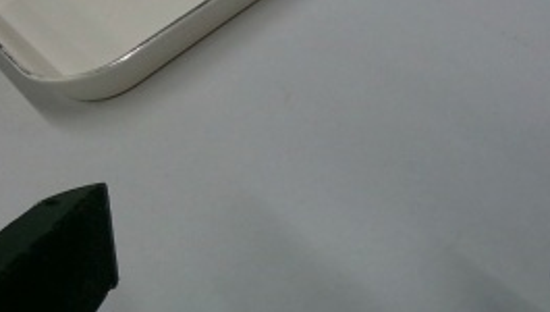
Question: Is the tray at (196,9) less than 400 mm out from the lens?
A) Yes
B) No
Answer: A

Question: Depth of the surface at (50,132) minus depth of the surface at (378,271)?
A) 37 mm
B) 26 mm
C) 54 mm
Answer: C

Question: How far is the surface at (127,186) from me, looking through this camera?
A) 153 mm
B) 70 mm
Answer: A

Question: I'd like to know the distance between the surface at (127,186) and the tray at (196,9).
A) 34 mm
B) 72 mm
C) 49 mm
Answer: B

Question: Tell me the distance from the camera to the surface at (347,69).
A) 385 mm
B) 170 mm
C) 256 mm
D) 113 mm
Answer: B

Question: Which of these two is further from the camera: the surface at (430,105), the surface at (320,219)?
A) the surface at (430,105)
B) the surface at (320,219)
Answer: A

